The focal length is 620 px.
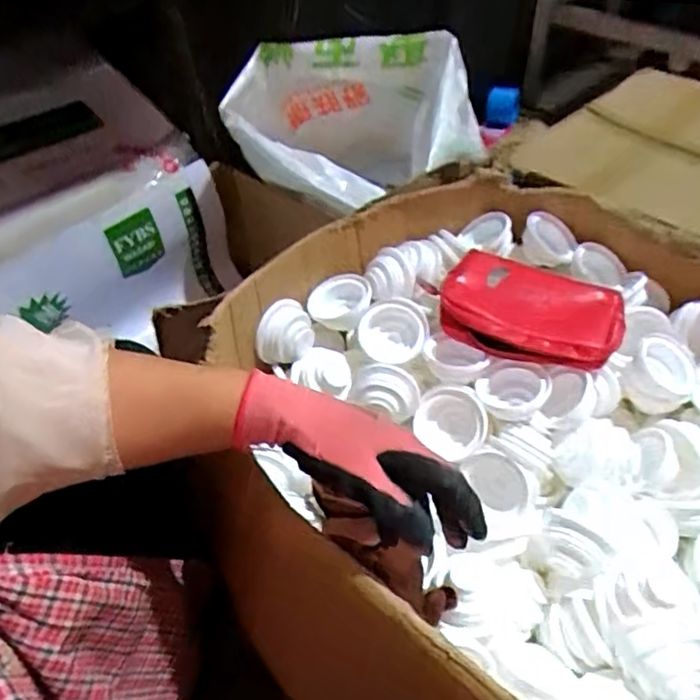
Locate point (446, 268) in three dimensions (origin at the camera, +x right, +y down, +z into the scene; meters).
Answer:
(0.113, -0.096, 0.728)

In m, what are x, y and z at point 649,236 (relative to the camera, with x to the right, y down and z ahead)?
(0.356, -0.135, 0.740)

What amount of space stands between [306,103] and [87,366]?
2.396 ft

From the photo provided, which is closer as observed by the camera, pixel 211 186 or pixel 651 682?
pixel 651 682

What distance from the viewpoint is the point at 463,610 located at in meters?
0.522

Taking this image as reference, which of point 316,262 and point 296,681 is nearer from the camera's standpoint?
point 296,681

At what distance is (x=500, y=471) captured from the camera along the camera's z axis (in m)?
0.626

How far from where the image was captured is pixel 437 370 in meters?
0.653

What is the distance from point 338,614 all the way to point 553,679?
0.250 m

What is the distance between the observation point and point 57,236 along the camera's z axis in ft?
3.086

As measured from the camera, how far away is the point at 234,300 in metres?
0.584

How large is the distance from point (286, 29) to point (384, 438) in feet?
2.288

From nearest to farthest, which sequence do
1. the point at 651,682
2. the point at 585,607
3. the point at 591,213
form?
the point at 651,682, the point at 585,607, the point at 591,213

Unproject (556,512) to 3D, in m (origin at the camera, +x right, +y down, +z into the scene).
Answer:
(0.194, 0.152, 0.582)

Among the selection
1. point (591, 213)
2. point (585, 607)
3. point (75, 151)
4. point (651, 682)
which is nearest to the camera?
point (651, 682)

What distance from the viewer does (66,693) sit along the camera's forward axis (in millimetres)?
424

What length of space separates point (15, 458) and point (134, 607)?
0.581 ft

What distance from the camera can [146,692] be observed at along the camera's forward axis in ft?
1.778

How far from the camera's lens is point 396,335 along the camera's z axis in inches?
27.08

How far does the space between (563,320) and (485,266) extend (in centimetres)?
10.6

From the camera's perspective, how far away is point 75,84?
0.983m

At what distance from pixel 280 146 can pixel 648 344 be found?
54.6 centimetres
